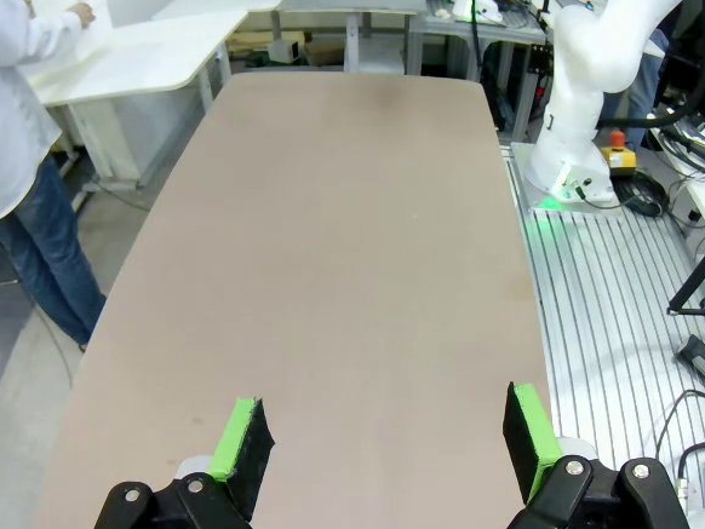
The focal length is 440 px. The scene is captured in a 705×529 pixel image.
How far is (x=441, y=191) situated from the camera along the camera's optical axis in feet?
2.33

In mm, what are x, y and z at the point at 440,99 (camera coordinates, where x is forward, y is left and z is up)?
(910, -194, 362)

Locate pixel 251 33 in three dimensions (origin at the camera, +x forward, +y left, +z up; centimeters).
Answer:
(349.0, 89.2, 207.5)

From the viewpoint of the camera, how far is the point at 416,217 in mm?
672

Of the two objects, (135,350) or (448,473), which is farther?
(135,350)

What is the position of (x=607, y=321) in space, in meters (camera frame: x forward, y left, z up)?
(0.711, -0.470, -0.103)

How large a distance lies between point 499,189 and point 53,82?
1367 millimetres

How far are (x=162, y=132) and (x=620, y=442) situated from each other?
247.6cm

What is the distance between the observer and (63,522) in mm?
367

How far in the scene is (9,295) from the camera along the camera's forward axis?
1.68 metres

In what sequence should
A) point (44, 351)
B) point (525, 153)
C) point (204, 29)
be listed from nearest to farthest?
1. point (525, 153)
2. point (204, 29)
3. point (44, 351)

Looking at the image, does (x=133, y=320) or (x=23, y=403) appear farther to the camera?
(x=23, y=403)

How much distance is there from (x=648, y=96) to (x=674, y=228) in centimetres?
189.4

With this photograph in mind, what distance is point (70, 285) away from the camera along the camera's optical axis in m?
1.18

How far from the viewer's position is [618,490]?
3.09 inches

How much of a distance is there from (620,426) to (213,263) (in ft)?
2.24

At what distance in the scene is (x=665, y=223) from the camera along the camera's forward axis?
2.898 feet

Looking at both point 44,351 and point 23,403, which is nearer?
point 23,403

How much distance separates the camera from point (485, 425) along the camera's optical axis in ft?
1.51

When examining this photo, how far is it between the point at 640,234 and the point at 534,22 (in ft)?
4.94

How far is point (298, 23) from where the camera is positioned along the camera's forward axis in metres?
2.92

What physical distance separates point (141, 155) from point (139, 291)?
1.82 metres

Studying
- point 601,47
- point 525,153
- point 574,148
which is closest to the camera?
point 601,47
